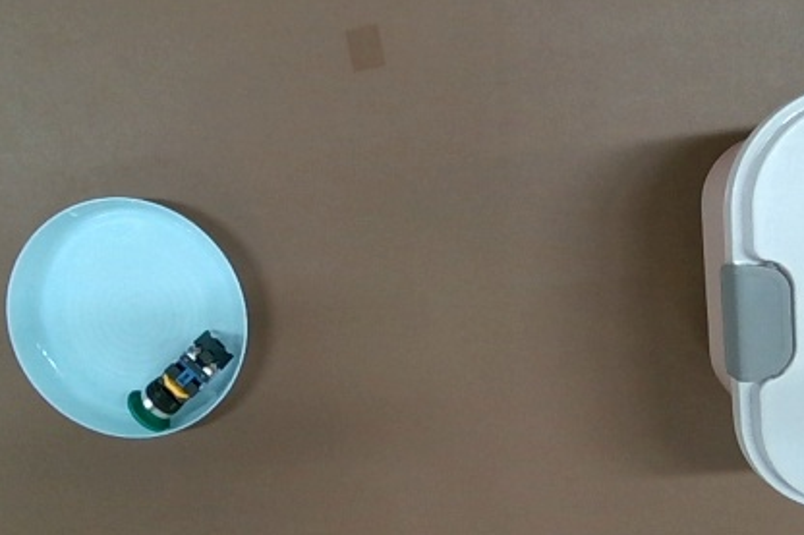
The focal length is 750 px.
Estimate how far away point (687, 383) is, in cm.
56.7
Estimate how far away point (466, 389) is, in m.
0.576
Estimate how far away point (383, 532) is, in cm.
60.0
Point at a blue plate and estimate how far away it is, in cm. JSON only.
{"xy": [118, 281], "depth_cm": 57.4}
